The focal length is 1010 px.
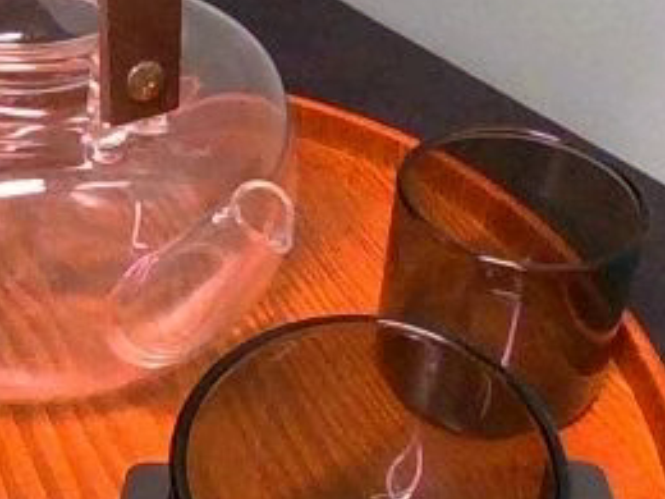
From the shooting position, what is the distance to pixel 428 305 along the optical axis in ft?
0.87

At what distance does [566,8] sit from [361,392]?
0.27 metres

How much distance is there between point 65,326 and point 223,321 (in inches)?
1.57

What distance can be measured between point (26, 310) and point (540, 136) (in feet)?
0.48

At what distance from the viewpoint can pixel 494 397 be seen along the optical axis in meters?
0.19

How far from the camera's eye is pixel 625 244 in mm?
262

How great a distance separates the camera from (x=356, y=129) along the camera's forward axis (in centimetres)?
37.9

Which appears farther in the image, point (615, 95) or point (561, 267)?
point (615, 95)

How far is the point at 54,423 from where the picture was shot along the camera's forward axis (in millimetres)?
266

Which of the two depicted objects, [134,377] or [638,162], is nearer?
[134,377]

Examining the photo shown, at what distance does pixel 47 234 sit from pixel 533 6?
274 millimetres

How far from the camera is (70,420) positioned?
26.7 cm

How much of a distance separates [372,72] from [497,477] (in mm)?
295

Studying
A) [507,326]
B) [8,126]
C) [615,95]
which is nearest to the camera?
[8,126]

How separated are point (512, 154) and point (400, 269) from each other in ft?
0.16

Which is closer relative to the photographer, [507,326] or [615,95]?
[507,326]

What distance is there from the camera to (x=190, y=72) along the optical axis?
256 mm

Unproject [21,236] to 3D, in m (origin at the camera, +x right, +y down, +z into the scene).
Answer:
(-0.073, -0.003, 0.235)

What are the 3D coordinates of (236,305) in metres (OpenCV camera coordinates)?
(-0.025, 0.014, 0.258)

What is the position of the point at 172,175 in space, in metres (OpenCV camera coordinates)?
(-0.039, -0.018, 0.242)

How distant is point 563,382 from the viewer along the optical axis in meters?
0.27

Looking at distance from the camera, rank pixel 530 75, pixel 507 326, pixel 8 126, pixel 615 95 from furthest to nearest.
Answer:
pixel 530 75 → pixel 615 95 → pixel 507 326 → pixel 8 126

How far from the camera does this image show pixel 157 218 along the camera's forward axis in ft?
0.79
